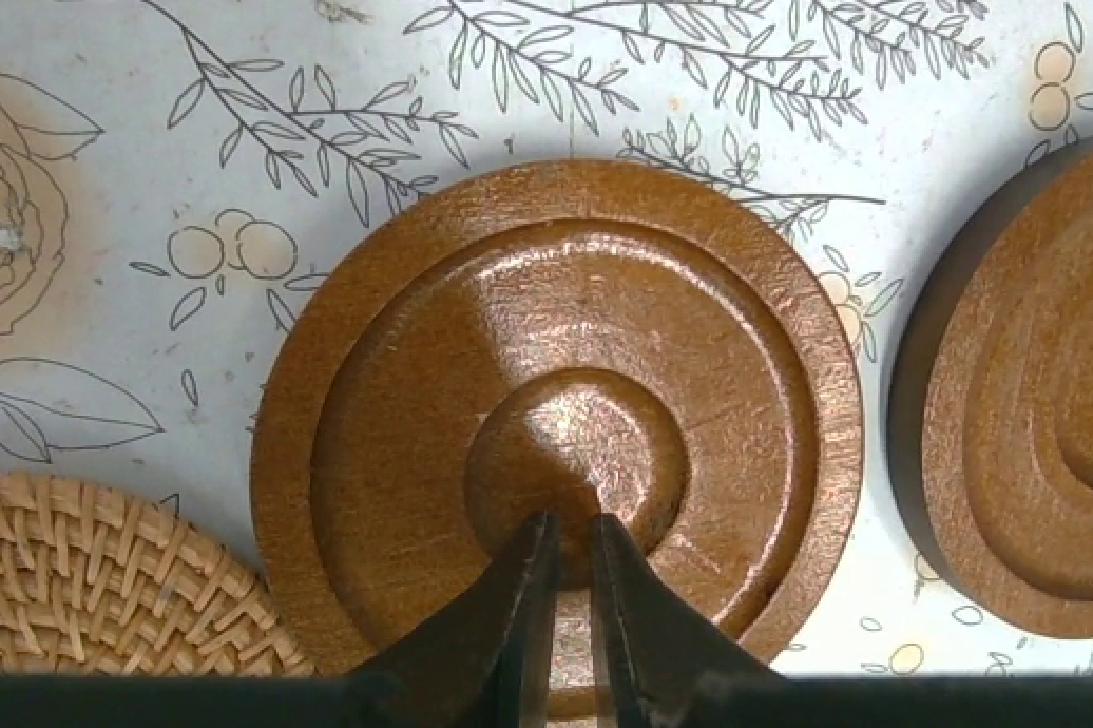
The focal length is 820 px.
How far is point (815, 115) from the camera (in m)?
0.148
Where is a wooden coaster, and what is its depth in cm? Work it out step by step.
Pixel: (581, 340)
Edge pixels: (288, 342), (838, 552)
Span in pixels = √((838 − 288)² + (552 − 342)²) = 589 px
Physical span ≈ 10.7 cm
Distance from the camera = focal length × physical span / span in pixels = 820 × 10.7 / 589 = 14.9 cm
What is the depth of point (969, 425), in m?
0.161
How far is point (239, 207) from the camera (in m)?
0.128
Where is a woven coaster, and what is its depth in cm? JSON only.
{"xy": [39, 572], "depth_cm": 12.7}
